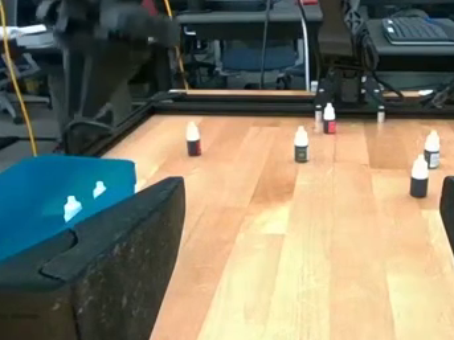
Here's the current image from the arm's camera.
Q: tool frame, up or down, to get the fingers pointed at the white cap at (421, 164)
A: down
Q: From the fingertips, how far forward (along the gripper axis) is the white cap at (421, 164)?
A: 35.3 cm
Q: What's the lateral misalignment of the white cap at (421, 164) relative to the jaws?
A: right by 15.4 cm
